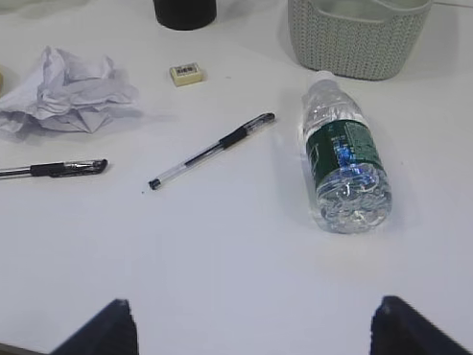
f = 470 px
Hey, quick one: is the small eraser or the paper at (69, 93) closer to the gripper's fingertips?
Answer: the paper
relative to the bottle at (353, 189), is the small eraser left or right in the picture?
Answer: left
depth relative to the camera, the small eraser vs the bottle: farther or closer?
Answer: farther
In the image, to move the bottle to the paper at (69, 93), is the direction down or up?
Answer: up
